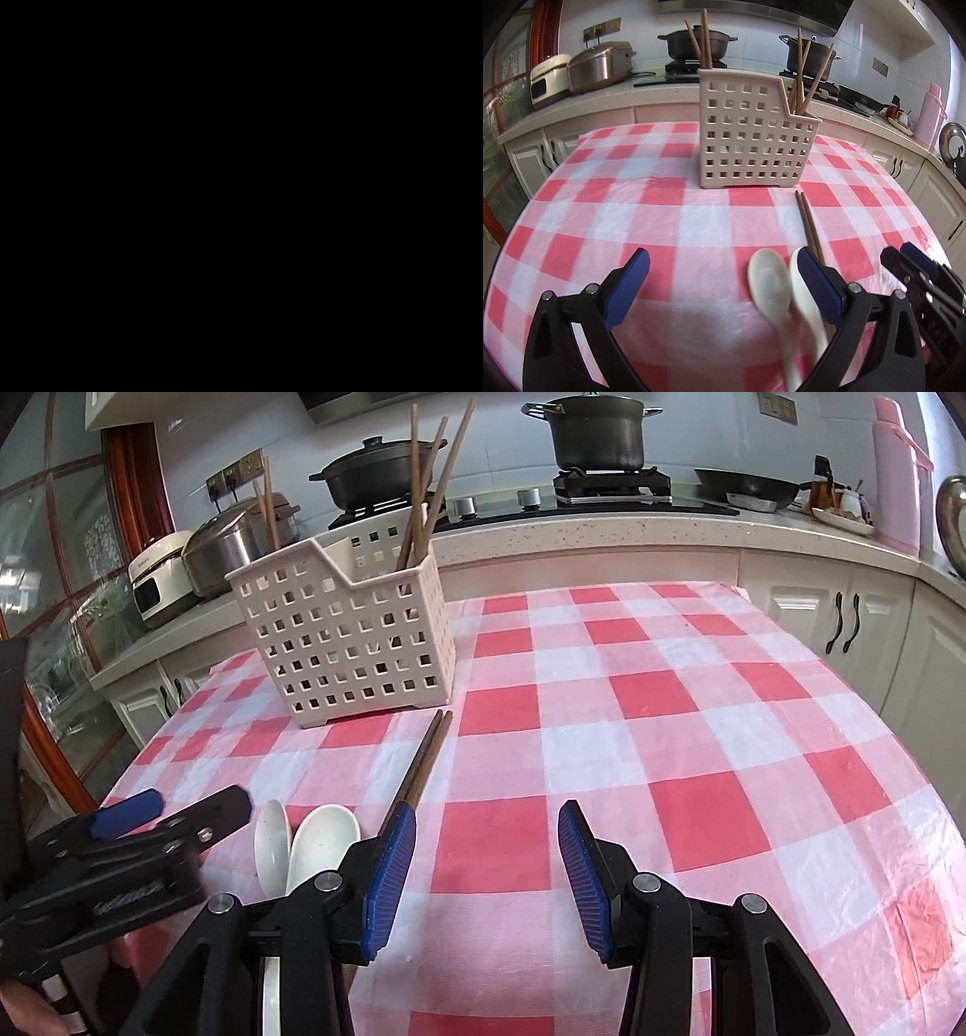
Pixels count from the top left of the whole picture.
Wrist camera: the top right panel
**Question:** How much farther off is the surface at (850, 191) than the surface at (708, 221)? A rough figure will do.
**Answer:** 7 cm

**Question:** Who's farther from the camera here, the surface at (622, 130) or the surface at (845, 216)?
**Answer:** the surface at (622, 130)

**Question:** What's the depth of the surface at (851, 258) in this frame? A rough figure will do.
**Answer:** 17 cm

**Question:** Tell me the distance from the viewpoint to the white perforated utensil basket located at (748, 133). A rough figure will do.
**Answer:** 20 cm

